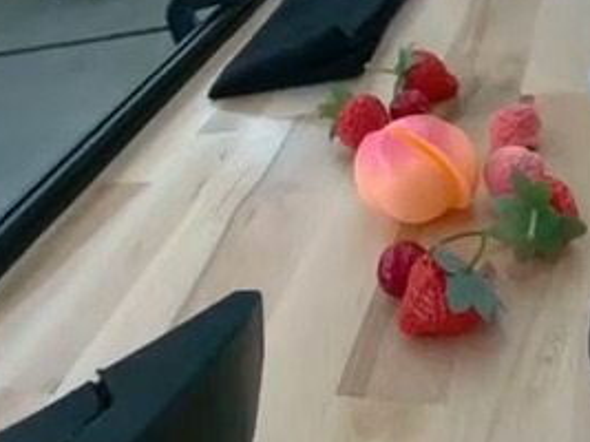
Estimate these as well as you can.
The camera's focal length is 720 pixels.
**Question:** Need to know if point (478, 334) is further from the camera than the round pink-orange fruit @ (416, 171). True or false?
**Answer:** False

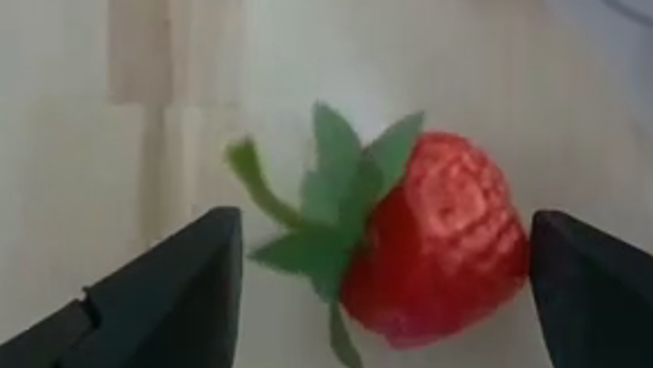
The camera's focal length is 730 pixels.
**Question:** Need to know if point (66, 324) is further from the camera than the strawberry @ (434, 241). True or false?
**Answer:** False

